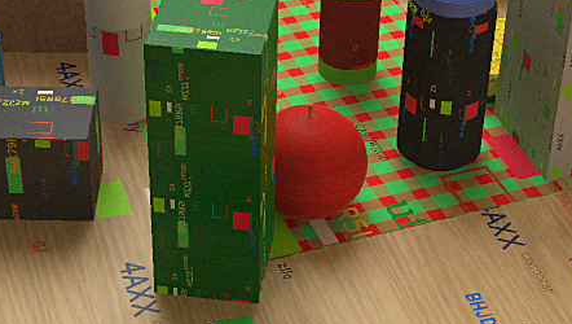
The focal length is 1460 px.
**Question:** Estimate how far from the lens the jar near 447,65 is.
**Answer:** 40.8 inches

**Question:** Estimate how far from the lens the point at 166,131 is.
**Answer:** 35.4 inches

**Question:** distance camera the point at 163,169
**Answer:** 36.1 inches

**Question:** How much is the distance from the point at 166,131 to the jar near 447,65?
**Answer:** 9.4 inches

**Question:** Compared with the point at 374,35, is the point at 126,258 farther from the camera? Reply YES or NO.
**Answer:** NO

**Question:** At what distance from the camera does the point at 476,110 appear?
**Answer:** 42.1 inches

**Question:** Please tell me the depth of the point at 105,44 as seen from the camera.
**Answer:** 43.3 inches

